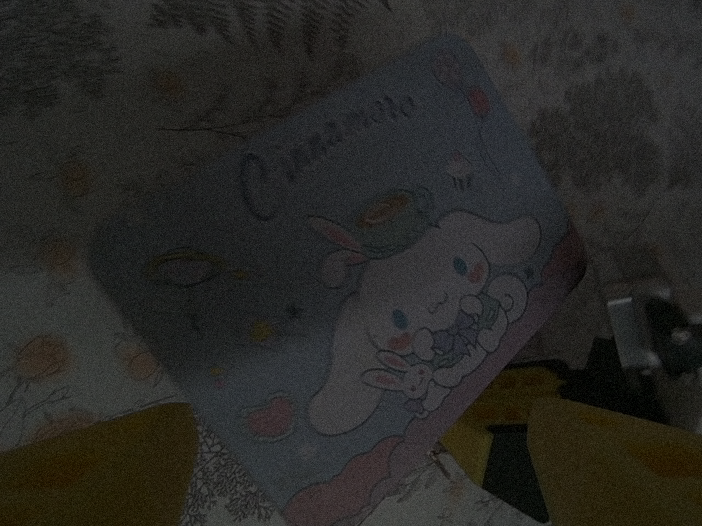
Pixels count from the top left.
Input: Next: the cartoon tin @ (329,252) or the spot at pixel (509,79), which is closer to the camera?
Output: The cartoon tin @ (329,252)
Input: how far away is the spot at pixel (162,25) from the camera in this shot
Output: 20.9cm
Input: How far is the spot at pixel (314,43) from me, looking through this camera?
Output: 24.0cm
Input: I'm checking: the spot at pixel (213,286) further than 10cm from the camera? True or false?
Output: True
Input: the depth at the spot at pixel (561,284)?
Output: 19.1cm
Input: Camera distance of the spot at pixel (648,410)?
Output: 17.7cm
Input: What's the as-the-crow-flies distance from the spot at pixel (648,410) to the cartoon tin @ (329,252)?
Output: 15.0cm
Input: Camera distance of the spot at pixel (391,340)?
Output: 15.5cm
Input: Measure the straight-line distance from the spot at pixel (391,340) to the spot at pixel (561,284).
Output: 8.9cm
